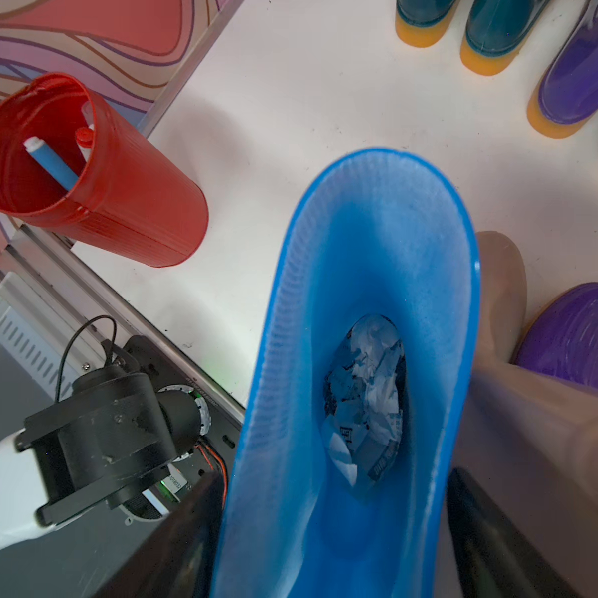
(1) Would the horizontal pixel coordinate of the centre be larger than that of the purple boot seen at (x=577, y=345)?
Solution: no
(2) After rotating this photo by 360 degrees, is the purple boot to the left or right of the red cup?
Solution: right
